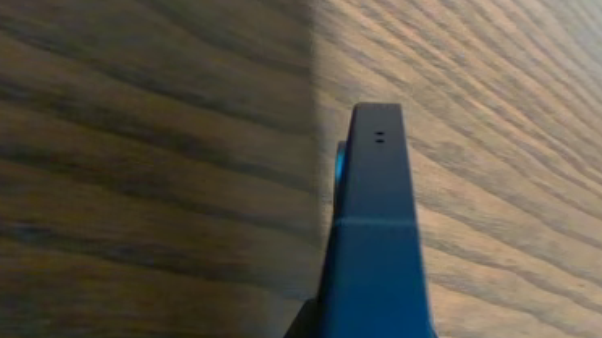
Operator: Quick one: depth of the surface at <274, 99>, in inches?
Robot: The camera is 4in from the surface at <274, 99>.
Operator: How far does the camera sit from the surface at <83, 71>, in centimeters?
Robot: Close to 9cm.
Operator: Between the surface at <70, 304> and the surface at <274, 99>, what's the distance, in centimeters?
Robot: ~5cm
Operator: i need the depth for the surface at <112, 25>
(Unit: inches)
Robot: The depth is 4in.
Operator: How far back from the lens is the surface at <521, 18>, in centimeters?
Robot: The camera is 16cm from the surface at <521, 18>.
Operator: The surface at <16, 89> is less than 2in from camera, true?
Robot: no
